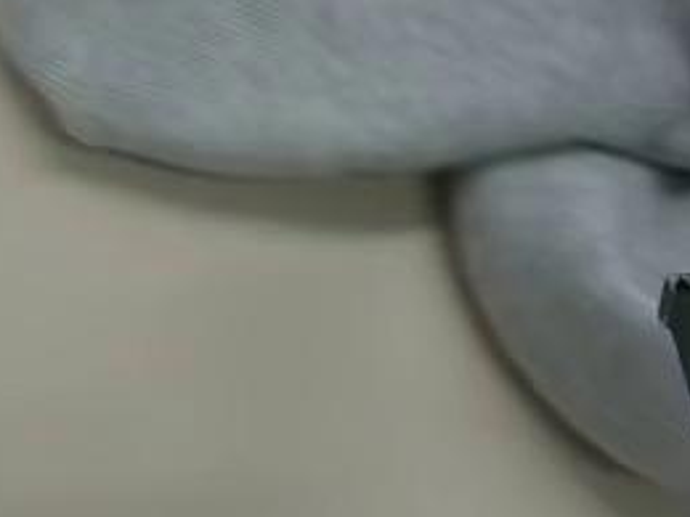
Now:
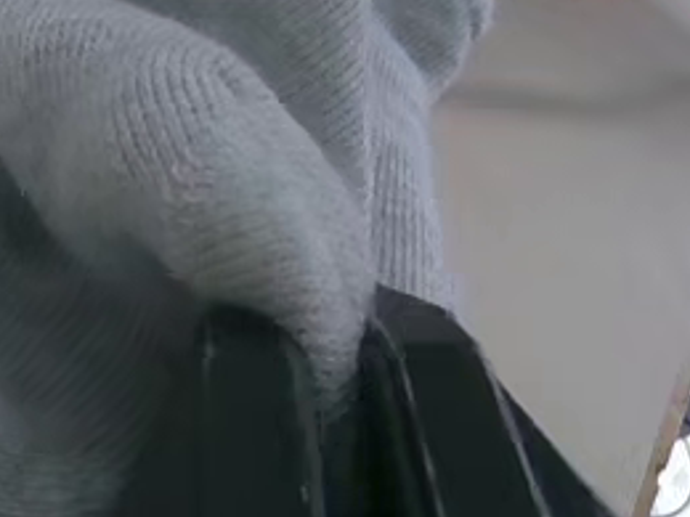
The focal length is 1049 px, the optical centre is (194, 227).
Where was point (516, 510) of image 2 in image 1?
on the gripper
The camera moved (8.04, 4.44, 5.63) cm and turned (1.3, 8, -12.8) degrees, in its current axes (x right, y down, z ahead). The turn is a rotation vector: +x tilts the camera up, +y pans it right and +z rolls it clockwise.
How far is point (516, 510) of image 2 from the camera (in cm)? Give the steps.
Same point in image 1: it moves with the camera, so can't triangulate
Depth ≈ 6.5 cm
